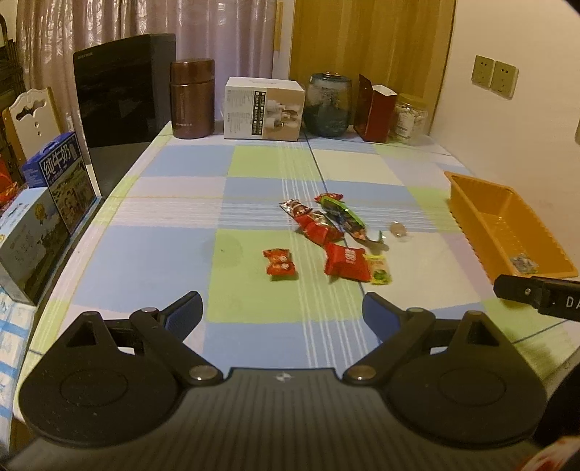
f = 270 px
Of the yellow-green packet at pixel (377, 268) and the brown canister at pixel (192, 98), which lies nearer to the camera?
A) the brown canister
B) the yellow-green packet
B

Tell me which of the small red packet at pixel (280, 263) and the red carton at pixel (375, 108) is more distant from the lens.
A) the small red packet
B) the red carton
B

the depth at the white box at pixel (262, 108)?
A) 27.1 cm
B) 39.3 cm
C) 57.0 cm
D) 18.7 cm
C

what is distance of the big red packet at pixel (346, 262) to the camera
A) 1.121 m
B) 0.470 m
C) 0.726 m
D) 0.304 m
D

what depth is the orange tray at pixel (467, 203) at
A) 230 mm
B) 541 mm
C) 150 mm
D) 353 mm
D

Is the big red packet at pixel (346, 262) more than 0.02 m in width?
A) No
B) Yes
B

